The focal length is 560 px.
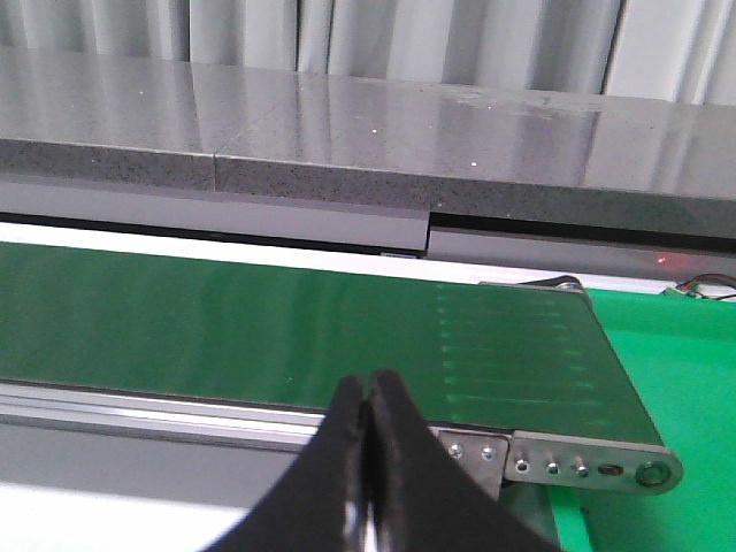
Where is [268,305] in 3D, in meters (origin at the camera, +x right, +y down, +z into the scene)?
(-0.062, 0.027, 0.364)

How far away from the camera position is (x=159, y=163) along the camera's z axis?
1.864 ft

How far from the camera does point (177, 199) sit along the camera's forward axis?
59.8 cm

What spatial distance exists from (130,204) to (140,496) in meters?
0.370

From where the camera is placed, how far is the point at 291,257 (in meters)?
0.590

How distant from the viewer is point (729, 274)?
582 millimetres

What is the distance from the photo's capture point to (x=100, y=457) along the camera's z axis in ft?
1.105

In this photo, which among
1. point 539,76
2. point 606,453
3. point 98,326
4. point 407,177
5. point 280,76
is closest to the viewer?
point 606,453

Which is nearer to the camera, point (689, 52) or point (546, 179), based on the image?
point (546, 179)

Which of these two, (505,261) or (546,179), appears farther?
(505,261)

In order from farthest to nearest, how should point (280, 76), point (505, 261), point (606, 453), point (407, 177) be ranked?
point (280, 76), point (505, 261), point (407, 177), point (606, 453)

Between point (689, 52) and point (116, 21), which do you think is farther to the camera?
point (116, 21)

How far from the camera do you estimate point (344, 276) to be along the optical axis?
1.323ft

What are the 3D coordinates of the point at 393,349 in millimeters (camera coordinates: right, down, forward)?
(17, 50, 329)

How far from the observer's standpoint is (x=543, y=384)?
1.008 feet

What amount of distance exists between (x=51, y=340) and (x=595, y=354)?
311 millimetres

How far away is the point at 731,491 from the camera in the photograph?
338 millimetres

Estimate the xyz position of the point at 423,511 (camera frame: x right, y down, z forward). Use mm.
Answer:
(7, 30, 68)

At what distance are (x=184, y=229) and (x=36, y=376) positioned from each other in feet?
1.120

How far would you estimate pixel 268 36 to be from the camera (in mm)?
1074

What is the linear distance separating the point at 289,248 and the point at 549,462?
15.37 inches

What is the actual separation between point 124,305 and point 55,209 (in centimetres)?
33.3

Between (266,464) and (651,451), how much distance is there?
0.684 ft
